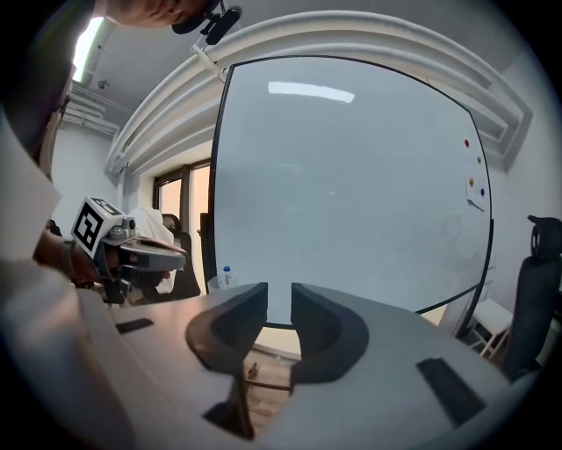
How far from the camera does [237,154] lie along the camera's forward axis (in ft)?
1.043

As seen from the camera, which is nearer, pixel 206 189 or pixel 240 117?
pixel 240 117

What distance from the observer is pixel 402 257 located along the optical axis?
0.269 m

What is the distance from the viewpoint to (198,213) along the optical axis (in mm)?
1446

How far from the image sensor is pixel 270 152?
1.003 feet

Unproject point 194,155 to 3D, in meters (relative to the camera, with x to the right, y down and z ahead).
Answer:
(-0.924, -0.690, 1.188)

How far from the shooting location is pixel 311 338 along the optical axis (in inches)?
3.03

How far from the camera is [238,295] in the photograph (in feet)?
0.262

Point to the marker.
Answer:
(474, 203)

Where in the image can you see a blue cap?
[226,269]

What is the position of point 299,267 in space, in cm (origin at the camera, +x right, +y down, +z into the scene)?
(4.5, 11.5, 30.7)

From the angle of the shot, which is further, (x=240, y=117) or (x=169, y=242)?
(x=169, y=242)

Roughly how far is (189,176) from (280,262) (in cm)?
175.4

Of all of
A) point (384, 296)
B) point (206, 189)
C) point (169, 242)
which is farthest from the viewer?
point (206, 189)

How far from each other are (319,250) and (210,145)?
1.288 metres

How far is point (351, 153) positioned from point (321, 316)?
336 millimetres

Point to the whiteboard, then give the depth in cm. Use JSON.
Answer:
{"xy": [351, 193], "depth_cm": 28.4}

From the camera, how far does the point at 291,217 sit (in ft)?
1.001

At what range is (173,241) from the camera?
0.775 meters

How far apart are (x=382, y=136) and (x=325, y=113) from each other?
16.2 centimetres
